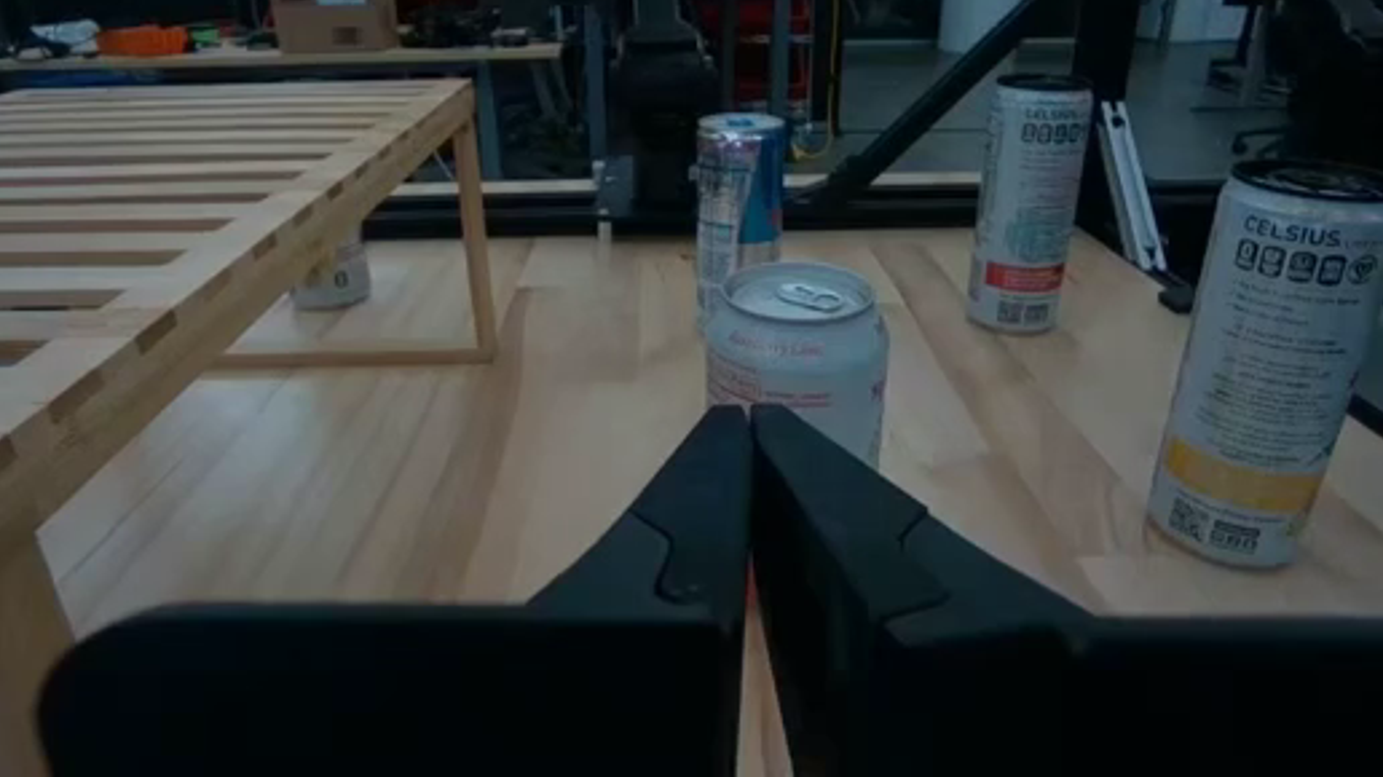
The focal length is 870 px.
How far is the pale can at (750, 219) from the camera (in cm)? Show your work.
True size ≈ 5.0 cm
Edges: (698, 219), (781, 219)
Size in the image = 781 − 698 = 83 px
Depth = focal length × true size / size in the image = 870 × 5.0 / 83 = 52.4 cm
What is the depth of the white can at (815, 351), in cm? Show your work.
True size ≈ 6.2 cm
Edges: (714, 313), (885, 377)
Size in the image = √((885 − 714)² + (377 − 313)²) = 183 px
Depth = focal length × true size / size in the image = 870 × 6.2 / 183 = 29.5 cm
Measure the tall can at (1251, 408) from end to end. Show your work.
True size ≈ 15.8 cm
Edges: (1206, 554), (1328, 166)
Size in the image = √((1328 − 1206)² + (554 − 166)²) = 407 px
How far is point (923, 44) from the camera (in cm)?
483.2
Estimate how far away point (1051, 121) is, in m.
0.50
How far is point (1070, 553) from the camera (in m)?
0.36
